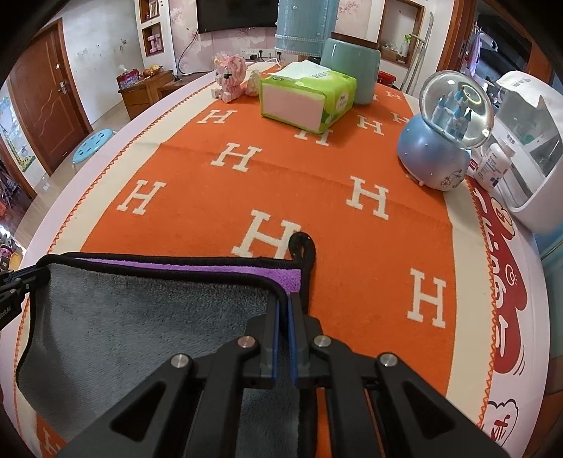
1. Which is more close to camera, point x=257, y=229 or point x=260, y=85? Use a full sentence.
Weighing point x=257, y=229 against point x=260, y=85 for camera distance, the nearer is point x=257, y=229.
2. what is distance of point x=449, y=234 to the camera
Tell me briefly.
The picture puts point x=449, y=234 at a depth of 0.187 metres.
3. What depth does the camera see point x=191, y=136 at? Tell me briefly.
Point x=191, y=136 has a depth from the camera of 0.249 metres.
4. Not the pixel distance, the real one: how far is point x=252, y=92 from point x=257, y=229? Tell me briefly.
distance from point x=252, y=92 to point x=257, y=229 is roughly 0.287 metres
